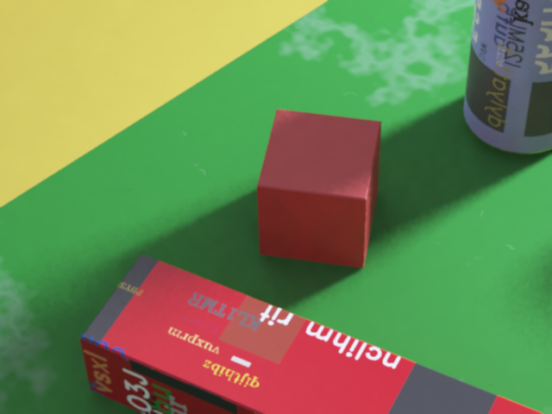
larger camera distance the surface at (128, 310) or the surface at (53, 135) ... The surface at (53, 135)
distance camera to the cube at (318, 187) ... 62.4 cm
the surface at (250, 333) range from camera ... 58.6 cm
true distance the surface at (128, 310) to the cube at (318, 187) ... 9.5 cm
